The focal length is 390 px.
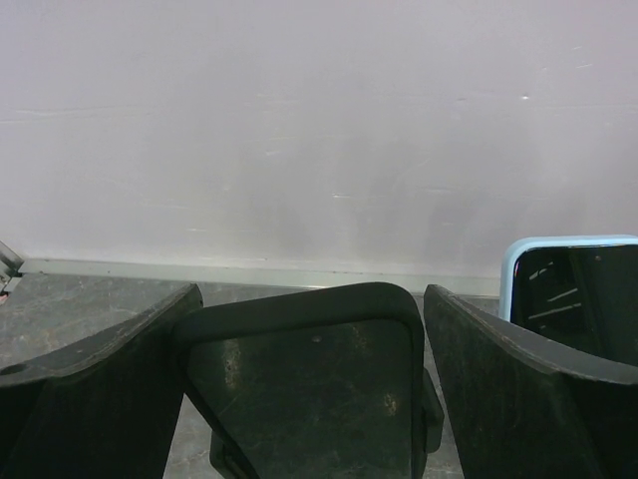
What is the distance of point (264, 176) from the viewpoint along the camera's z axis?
1.170ft

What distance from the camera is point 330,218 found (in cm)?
38.5

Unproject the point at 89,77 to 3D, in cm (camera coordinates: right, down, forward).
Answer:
(-18.0, -12.8, 30.4)

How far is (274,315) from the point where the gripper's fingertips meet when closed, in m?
0.045

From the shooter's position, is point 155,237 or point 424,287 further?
point 155,237

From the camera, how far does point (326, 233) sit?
40.3cm

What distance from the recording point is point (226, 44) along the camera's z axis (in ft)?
0.884

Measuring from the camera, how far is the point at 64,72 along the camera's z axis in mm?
304

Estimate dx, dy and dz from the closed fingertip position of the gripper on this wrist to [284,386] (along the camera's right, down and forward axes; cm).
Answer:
(-0.8, 2.3, -3.1)

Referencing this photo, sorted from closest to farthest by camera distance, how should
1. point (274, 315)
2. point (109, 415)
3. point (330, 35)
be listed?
point (109, 415), point (274, 315), point (330, 35)

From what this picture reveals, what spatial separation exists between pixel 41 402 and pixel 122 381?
2.7 centimetres

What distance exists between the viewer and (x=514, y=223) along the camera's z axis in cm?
35.6

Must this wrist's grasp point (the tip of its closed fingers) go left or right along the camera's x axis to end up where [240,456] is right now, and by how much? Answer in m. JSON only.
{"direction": "left", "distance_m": 0.026}

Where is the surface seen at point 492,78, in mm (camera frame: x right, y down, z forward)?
(119, -109, 261)

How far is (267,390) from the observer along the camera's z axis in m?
0.119

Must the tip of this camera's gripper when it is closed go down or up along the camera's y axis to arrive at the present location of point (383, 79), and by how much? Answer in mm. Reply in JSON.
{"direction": "up", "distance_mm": 134}

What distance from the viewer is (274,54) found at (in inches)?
10.63

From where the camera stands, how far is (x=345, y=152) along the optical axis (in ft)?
1.065

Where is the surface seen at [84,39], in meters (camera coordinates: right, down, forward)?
(-0.170, -0.146, 0.281)

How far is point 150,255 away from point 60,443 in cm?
43.6

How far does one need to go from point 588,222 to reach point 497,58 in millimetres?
184

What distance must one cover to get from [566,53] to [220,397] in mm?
278

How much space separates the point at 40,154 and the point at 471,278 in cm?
45.0

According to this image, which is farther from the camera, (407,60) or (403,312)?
(407,60)

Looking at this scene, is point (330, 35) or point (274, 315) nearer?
point (274, 315)

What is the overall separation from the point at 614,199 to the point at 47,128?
49.8cm

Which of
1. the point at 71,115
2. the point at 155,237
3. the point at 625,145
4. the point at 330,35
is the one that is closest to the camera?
the point at 330,35
